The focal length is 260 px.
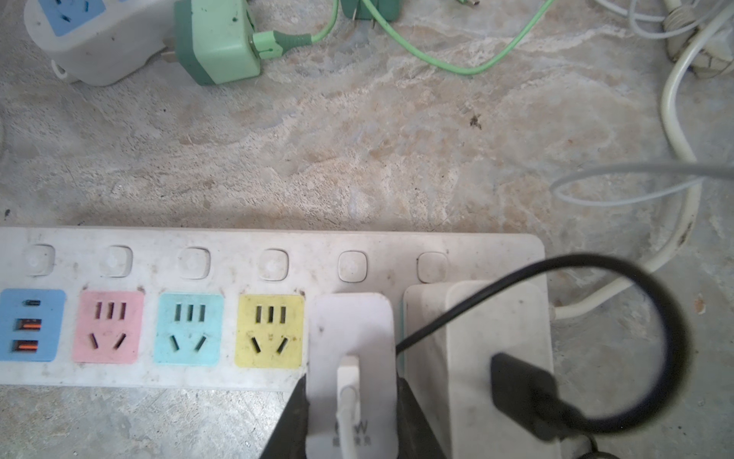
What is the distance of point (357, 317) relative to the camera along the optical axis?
0.092 meters

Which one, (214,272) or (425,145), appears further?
(425,145)

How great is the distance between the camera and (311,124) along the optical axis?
0.601 ft

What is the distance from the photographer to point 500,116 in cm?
18.3

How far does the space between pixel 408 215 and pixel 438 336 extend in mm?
94

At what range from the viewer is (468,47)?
19.1 cm

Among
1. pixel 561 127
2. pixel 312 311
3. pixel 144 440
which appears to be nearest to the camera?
pixel 312 311

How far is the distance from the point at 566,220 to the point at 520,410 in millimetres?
148

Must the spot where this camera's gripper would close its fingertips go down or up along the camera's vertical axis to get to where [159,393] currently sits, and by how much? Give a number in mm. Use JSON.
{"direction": "down", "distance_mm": 36}

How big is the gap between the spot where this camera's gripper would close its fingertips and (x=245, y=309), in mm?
68

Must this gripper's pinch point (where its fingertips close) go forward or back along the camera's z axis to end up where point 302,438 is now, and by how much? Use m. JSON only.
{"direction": "back", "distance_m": 0.021}

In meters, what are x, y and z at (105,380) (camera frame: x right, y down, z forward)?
(-0.124, 0.062, 0.127)

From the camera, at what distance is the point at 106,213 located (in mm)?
176

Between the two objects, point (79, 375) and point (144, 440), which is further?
point (144, 440)

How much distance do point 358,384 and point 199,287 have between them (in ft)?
0.324

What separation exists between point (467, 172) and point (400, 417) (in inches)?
6.01

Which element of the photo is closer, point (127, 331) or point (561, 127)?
point (127, 331)

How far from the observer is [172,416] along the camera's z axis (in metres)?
0.157

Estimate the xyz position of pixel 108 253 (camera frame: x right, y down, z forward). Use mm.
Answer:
(-129, 5, 134)

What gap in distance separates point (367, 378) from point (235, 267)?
0.087 meters

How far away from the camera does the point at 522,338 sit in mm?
89

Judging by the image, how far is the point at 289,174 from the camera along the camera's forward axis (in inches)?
7.02

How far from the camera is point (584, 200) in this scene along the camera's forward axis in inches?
6.84

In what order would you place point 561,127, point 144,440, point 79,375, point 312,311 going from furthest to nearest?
point 561,127 > point 144,440 > point 79,375 > point 312,311

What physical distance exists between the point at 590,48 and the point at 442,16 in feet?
0.363

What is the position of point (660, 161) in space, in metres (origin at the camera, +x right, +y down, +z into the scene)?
(0.210, -0.053, 0.177)

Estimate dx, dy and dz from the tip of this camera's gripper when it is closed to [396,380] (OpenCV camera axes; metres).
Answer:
(0.013, -0.007, -0.008)
